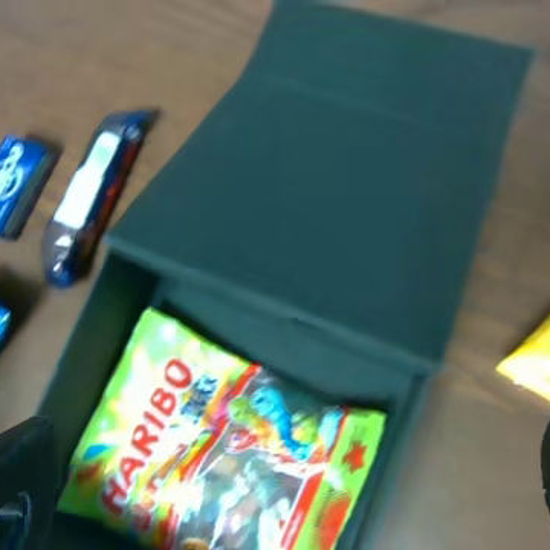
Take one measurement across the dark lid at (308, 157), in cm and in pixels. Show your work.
Actual span: about 19.9 cm
Edges: (201, 124), (483, 212)
Apparent span = sqrt((483 - 201)^2 + (212 - 124)^2) = 295 px
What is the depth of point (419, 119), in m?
0.35
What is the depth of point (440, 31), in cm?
36.6
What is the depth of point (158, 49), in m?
0.40
